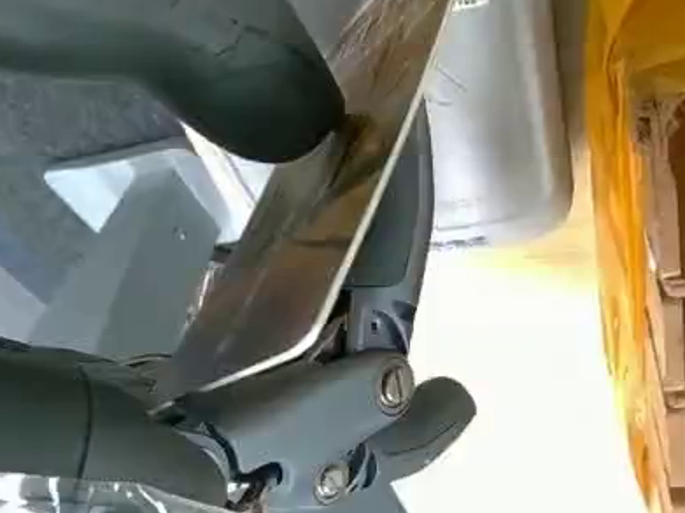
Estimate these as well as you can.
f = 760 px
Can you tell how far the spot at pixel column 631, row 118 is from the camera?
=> 12.3 cm.
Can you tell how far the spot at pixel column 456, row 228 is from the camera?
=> 22.1 cm.
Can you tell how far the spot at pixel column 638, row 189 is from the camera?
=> 12.8 cm.
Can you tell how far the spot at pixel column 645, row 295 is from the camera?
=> 14.5 cm.
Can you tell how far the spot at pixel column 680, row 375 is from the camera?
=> 14.4 cm.
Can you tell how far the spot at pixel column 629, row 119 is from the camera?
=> 12.4 cm.
